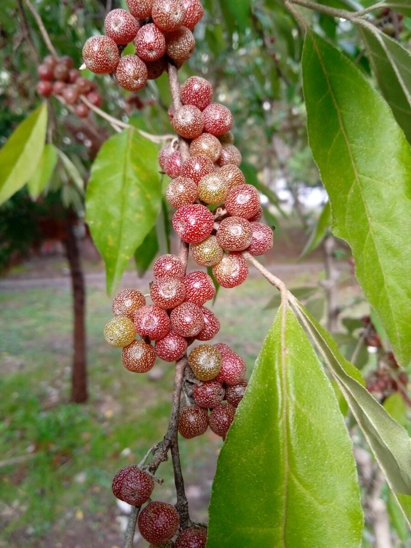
The estimate for the length of the cluster of berries seen at <66, 84> is 2.7 cm.
Side to side, the width of the cluster of berries seen at <66, 84> is about 1.4 cm.
Seen from the camera, the cluster of berries seen at <66, 84> lies at a depth of 22.1 cm.
